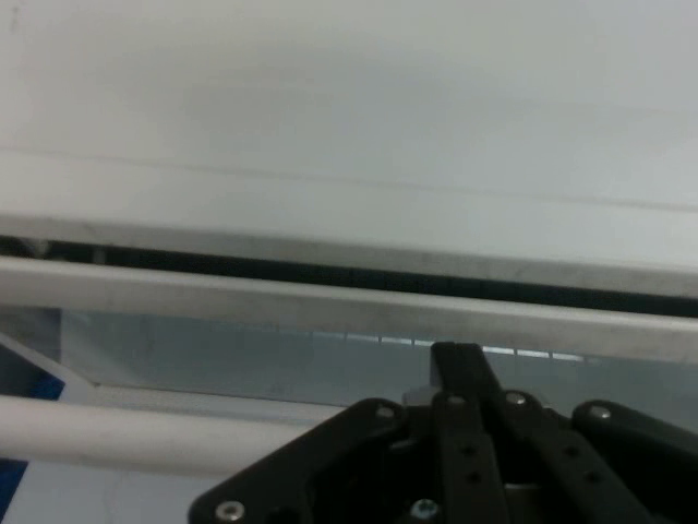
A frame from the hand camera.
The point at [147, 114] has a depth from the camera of 20.4 centimetres.
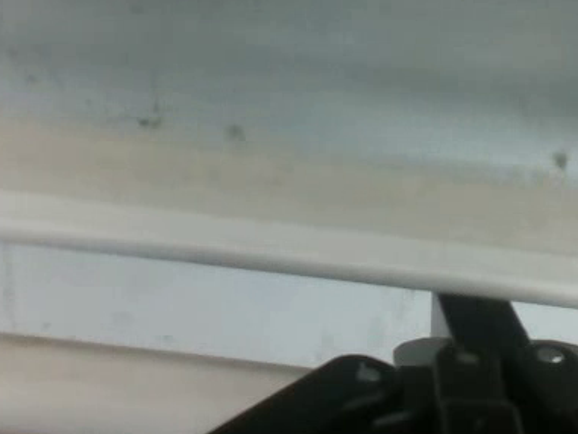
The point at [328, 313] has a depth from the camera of 36.5 centimetres.
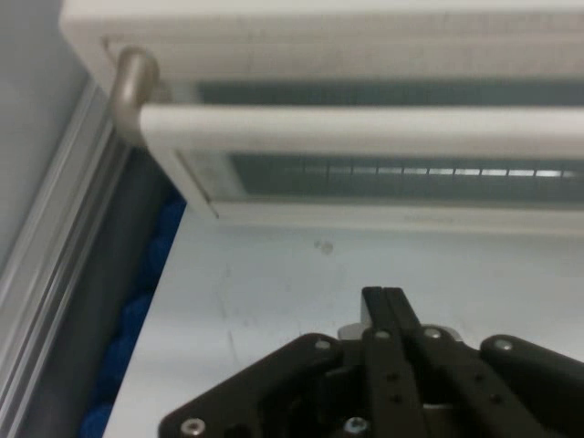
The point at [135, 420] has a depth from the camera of 53.9 centimetres.
